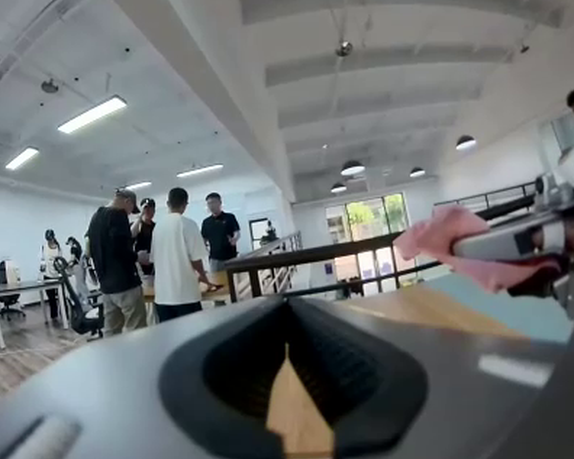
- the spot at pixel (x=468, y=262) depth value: 0.2 m
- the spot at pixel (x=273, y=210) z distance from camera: 6.4 m
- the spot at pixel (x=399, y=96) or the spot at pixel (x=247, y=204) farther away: the spot at pixel (x=247, y=204)
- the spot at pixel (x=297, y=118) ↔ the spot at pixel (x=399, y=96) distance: 2.6 m
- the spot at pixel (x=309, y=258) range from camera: 1.3 m
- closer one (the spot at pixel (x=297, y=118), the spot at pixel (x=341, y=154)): the spot at pixel (x=297, y=118)
